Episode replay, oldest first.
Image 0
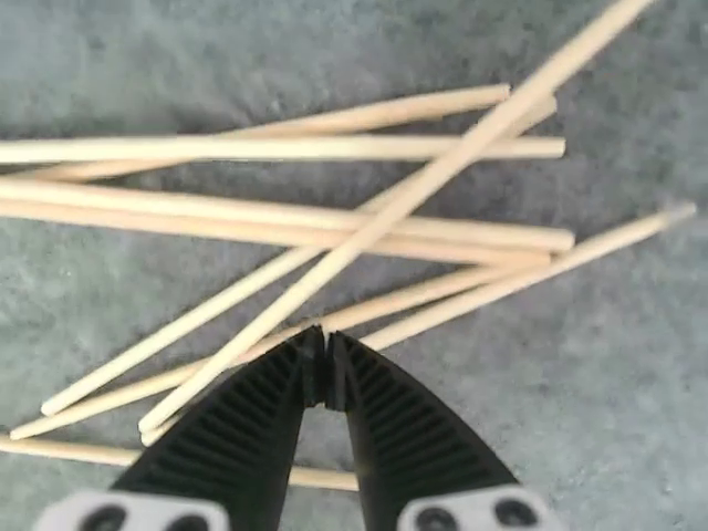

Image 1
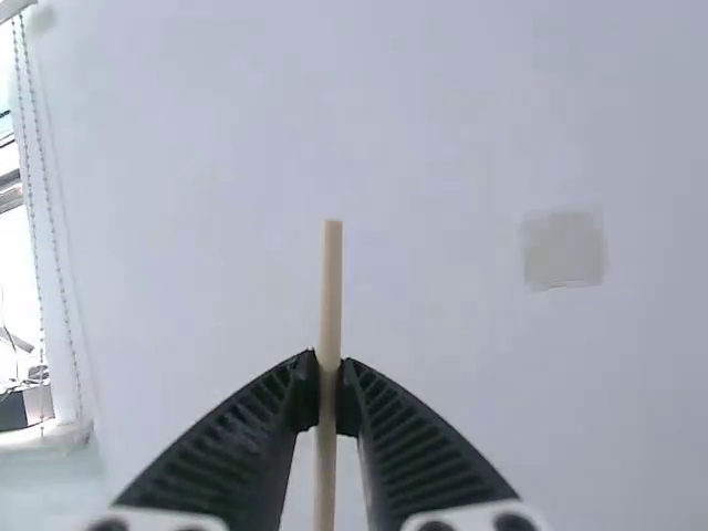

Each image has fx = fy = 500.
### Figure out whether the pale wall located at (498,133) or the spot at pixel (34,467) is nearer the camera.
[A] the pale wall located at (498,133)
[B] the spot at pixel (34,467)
A

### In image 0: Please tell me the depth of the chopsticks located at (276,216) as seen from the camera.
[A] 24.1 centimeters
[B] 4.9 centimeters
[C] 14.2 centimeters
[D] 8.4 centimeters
C

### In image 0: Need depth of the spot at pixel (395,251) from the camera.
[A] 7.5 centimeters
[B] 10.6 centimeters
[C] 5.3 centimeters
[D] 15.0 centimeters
D

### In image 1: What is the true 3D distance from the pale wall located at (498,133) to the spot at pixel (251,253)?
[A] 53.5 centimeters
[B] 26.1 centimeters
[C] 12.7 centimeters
B

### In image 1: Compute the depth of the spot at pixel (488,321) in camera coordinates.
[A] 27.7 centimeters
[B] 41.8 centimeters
B

